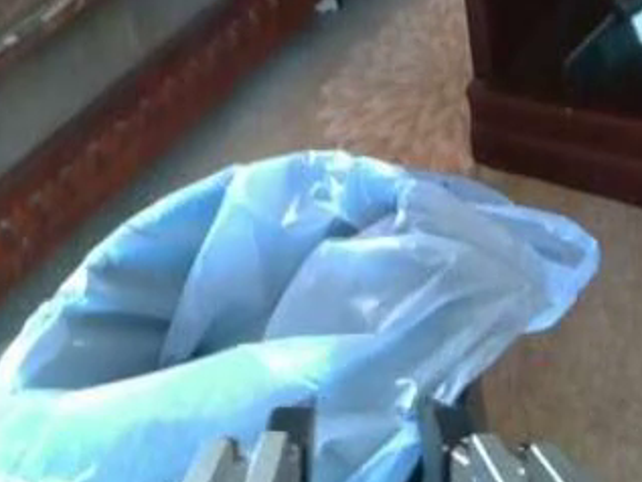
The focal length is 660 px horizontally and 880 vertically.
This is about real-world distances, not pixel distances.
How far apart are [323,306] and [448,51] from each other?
72.8cm

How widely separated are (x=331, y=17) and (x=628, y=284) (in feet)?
2.273

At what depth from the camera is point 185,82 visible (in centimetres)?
85.1

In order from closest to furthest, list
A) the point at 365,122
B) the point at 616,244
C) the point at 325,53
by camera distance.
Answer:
the point at 616,244
the point at 365,122
the point at 325,53

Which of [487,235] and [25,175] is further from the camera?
[25,175]

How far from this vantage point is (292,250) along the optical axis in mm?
351

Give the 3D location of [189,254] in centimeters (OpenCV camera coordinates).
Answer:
(-7.3, 0.5, 37.0)

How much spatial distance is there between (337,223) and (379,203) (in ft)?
0.082

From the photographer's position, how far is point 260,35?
930mm

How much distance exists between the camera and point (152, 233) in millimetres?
366

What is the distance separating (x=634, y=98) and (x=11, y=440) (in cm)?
57.3

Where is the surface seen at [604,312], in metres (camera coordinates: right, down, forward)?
(0.253, 0.048, 0.581)

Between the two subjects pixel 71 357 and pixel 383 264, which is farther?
pixel 71 357

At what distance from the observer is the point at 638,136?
24.38 inches

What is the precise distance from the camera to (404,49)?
1.000 metres

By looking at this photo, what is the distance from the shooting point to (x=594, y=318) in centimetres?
57.9

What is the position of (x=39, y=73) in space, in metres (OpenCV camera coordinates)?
(-0.309, -0.138, 0.729)

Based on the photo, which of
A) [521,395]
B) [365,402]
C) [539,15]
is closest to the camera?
[365,402]

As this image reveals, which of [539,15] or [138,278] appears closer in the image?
[138,278]

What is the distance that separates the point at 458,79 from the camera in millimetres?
899

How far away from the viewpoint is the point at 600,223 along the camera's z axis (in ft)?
2.132

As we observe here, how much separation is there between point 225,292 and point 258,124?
0.649 m

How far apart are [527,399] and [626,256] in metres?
0.160
